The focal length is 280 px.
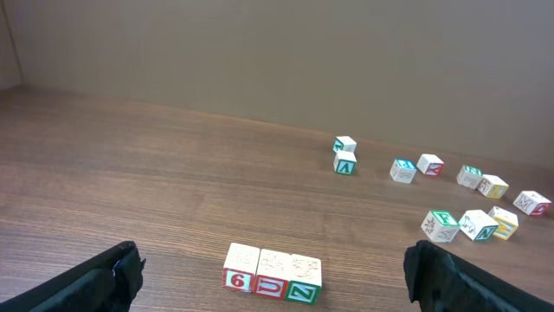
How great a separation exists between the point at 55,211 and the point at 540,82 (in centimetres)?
84.4

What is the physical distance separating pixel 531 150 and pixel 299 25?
0.597m

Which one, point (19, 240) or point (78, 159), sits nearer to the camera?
point (19, 240)

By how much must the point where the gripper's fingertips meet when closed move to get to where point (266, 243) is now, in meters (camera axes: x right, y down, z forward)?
(-0.013, 0.065, 0.227)

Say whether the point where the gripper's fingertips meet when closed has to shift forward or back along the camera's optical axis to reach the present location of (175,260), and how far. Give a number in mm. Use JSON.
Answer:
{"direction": "forward", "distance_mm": 187}

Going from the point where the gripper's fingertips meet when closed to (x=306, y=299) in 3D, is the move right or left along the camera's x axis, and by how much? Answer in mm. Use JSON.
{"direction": "right", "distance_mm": 28}

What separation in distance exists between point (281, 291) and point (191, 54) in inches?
18.70

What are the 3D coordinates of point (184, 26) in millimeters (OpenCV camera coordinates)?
(-177, -247, 530)

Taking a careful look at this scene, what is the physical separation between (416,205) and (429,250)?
393mm

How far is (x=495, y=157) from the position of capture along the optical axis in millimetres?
649

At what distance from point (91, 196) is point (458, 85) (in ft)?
2.192

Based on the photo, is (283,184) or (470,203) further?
(470,203)

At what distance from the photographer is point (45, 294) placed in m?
0.060

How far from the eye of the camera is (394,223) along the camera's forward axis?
1.282ft

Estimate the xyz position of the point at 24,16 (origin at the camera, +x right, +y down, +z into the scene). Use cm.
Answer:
(-48.0, -26.7, 52.8)

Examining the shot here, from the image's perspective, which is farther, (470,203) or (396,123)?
(396,123)

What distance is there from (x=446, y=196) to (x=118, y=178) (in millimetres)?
512

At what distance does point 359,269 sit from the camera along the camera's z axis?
12.22 inches

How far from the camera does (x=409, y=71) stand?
559mm

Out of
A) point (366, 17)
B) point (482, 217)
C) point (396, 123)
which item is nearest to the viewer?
point (482, 217)

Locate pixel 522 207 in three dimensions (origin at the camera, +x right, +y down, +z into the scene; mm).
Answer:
(415, 86, 472)

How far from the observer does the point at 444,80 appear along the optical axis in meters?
0.565

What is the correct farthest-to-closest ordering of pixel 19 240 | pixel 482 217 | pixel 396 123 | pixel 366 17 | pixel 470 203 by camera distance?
pixel 396 123 → pixel 366 17 → pixel 470 203 → pixel 482 217 → pixel 19 240

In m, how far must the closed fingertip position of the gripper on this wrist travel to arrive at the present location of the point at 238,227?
0.250

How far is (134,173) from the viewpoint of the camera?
1.281 ft

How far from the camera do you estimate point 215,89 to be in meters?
0.590

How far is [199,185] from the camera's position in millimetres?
393
